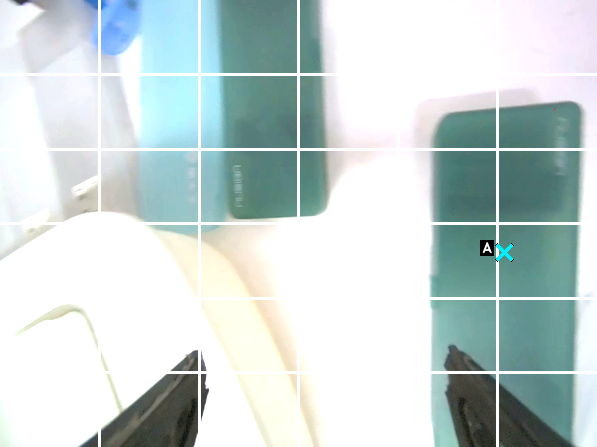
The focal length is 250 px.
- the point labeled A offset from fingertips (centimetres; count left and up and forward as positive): [-10.1, +1.3, +5.5]
